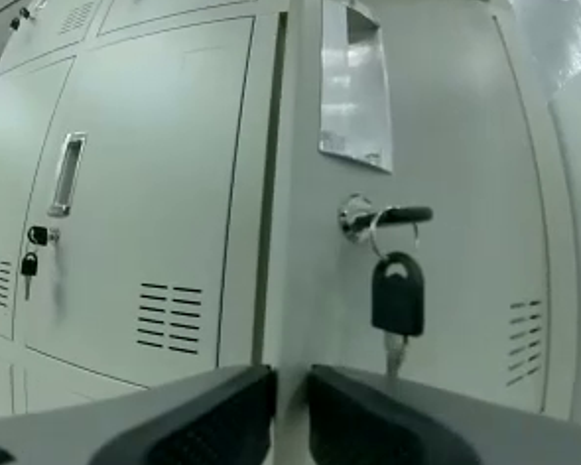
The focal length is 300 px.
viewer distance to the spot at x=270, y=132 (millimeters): 279
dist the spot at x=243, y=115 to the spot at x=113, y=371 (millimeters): 292
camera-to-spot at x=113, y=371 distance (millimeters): 259
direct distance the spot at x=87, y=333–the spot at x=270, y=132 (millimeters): 282
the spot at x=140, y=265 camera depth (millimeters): 274
